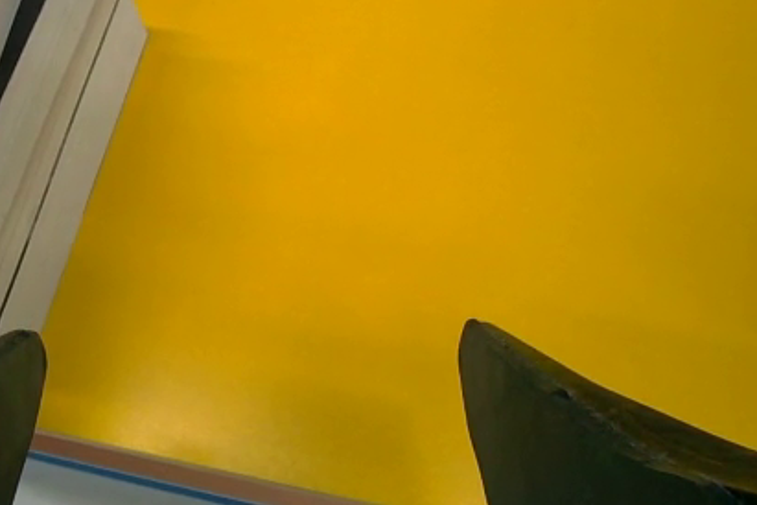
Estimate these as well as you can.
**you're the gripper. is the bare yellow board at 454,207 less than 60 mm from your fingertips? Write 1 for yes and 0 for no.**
0

